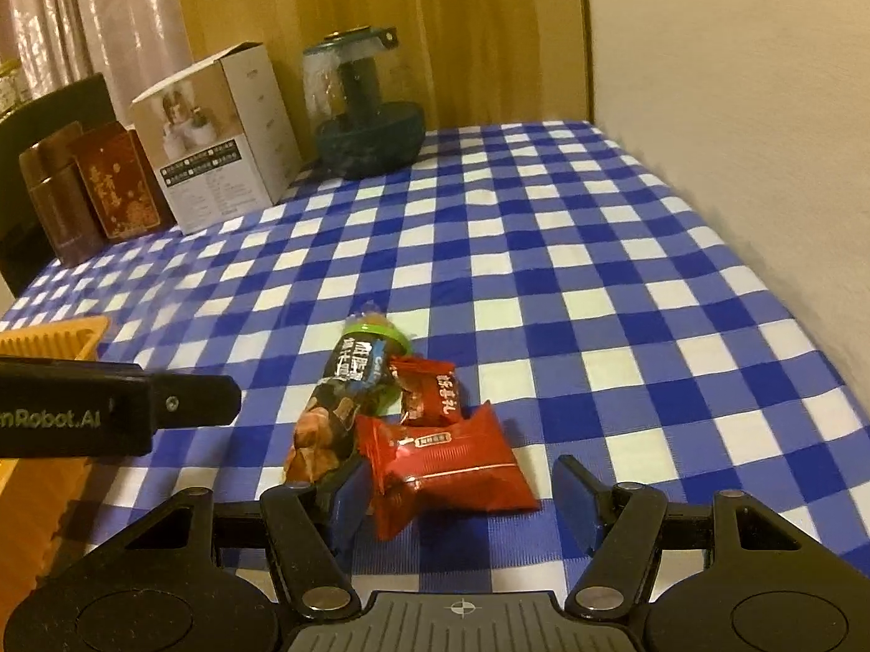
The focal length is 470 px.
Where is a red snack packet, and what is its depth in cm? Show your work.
Pixel: (430, 389)
Edge pixels: (401, 395), (458, 384)
Size in pixels = sqrt((458 - 401)^2 + (395 - 384)^2) = 58 px
Physical size ≈ 2.7 cm
Distance from the camera = focal length * physical size / size in pixels = 470 * 2.7 / 58 = 21.9 cm
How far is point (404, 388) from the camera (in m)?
0.220
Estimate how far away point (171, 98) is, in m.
0.361
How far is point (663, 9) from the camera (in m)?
0.289
